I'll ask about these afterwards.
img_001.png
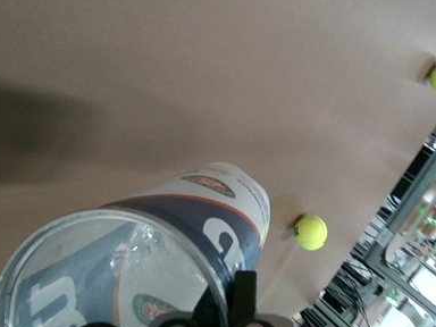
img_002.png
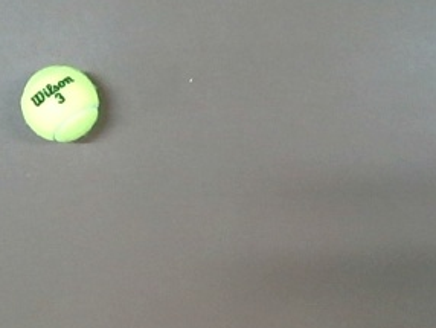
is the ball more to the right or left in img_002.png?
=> Left.
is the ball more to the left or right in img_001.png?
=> Right.
